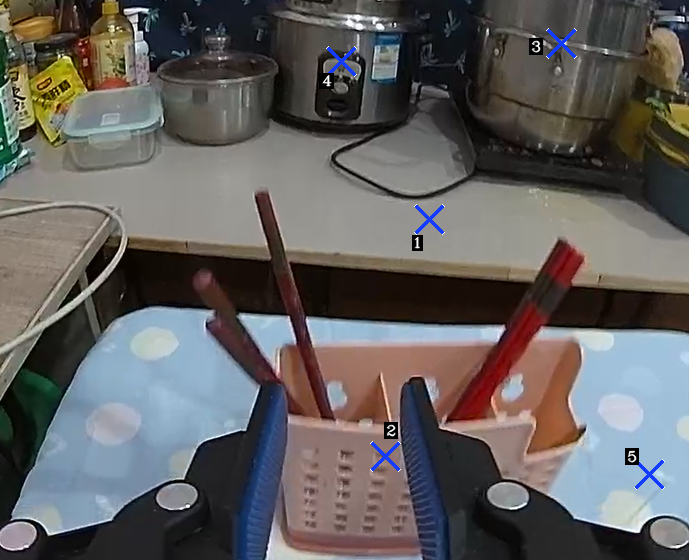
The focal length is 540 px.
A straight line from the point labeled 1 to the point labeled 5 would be 39 cm long.
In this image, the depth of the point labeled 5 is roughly 39 cm.
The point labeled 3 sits 62 cm from the camera.
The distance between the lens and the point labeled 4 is 75 cm.
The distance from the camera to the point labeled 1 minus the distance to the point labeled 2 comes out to 37 cm.
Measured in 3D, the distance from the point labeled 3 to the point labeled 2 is 59 cm.
